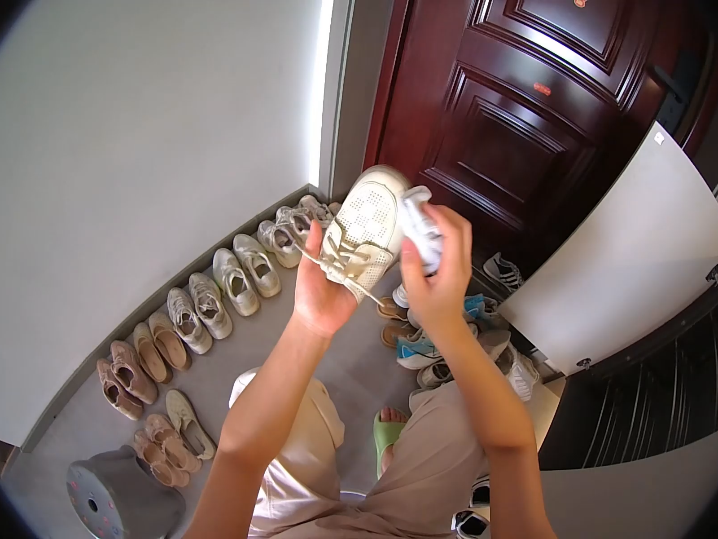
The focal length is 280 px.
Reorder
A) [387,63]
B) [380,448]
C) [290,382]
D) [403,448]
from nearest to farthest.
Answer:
1. [290,382]
2. [403,448]
3. [380,448]
4. [387,63]

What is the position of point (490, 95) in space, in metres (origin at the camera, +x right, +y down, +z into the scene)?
(0.407, -0.535, 0.660)

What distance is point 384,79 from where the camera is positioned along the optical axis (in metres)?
0.779

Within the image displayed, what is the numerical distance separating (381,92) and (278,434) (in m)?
0.992

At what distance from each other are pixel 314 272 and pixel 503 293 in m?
0.993

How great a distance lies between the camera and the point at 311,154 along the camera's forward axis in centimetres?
100.1

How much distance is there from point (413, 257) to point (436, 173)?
31.63 inches

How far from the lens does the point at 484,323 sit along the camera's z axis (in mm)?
911

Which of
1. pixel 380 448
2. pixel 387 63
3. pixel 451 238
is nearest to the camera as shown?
pixel 451 238

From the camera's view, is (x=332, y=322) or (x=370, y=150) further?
(x=370, y=150)

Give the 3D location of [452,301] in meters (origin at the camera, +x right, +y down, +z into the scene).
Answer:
(0.096, 0.033, 0.273)

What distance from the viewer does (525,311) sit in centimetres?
72.0

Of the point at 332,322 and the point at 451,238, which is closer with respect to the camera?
the point at 451,238

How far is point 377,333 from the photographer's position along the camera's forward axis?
875mm

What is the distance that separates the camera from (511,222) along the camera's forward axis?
35.39 inches

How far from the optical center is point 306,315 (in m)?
0.309

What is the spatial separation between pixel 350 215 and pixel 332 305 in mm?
105

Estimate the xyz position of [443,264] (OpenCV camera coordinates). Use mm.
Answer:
(84, -5, 266)

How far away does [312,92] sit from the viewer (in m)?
0.780

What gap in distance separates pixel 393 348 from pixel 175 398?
71.7 cm

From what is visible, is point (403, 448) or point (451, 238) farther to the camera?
point (403, 448)

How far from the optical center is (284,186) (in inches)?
39.51

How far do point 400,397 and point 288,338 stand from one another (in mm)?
574
